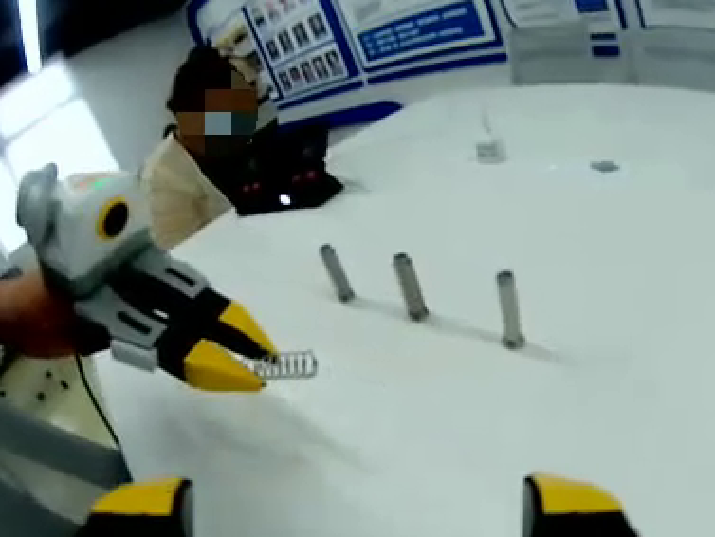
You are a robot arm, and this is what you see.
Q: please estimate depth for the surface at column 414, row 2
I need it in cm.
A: The depth is 209.9 centimetres.
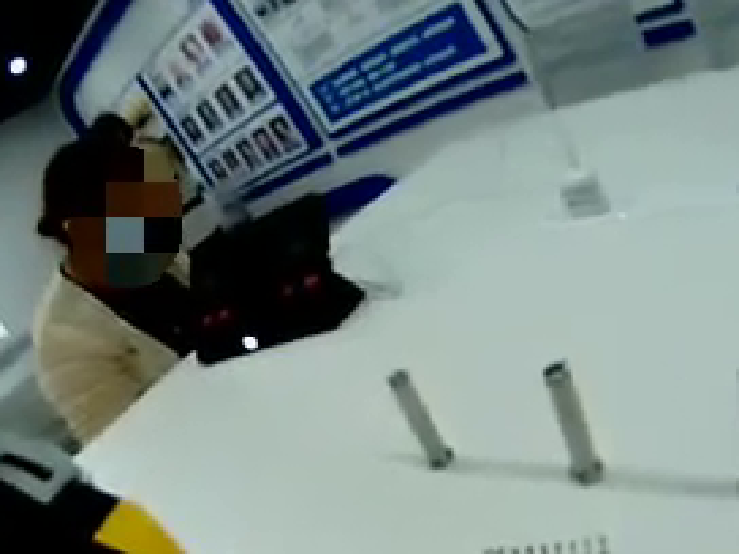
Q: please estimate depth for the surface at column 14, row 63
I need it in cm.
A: The depth is 344.0 centimetres.
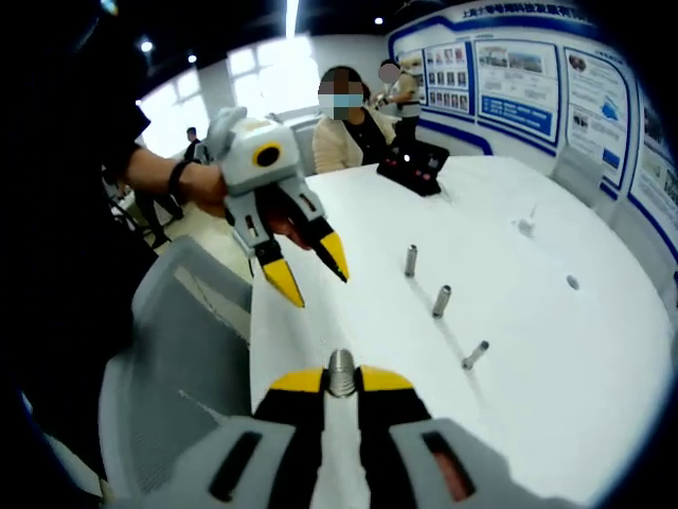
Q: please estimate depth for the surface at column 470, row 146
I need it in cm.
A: The depth is 226.7 centimetres.
